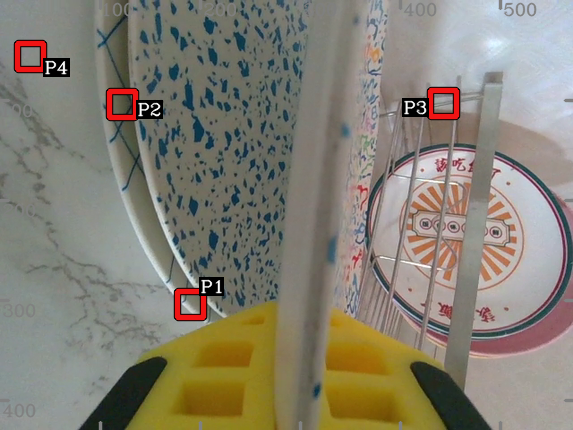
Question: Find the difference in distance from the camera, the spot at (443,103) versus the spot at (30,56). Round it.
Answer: 26 cm

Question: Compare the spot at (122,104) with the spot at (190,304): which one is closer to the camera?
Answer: The spot at (122,104)

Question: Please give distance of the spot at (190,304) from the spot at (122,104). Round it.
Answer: 7 cm

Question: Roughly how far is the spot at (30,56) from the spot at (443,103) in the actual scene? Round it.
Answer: 35 cm

